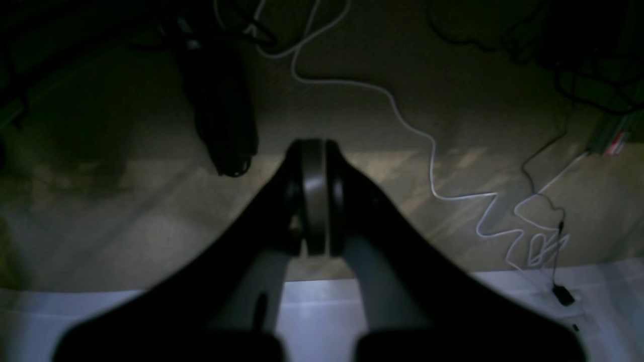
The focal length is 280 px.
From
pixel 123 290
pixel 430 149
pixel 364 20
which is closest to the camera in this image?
pixel 364 20

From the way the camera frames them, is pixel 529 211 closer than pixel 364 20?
No

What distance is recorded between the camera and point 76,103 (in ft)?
1.875

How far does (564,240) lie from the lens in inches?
40.29

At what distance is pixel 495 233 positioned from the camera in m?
0.954

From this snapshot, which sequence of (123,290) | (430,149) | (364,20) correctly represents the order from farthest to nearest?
(123,290), (430,149), (364,20)

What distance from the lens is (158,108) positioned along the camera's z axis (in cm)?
59.6

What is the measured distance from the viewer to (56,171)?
66.1cm

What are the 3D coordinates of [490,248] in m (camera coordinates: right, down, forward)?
(0.614, 0.245, 1.007)

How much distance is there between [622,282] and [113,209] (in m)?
1.900

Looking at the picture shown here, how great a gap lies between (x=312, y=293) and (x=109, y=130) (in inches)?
31.37

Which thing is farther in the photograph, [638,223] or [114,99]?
[638,223]

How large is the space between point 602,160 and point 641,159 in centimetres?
14.4

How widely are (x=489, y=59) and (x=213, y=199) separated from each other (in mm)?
751

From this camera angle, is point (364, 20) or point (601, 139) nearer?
point (364, 20)

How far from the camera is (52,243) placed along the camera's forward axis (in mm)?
807

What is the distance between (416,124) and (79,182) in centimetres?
84.9

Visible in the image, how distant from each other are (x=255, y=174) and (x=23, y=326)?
100.5cm

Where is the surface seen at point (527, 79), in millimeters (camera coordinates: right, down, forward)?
(465, -231, 621)

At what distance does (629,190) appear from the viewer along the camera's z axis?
0.895 metres

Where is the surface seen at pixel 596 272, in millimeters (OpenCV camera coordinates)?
(1162, 388, 1150)

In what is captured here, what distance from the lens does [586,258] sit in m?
1.121

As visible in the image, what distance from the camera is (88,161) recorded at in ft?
2.144
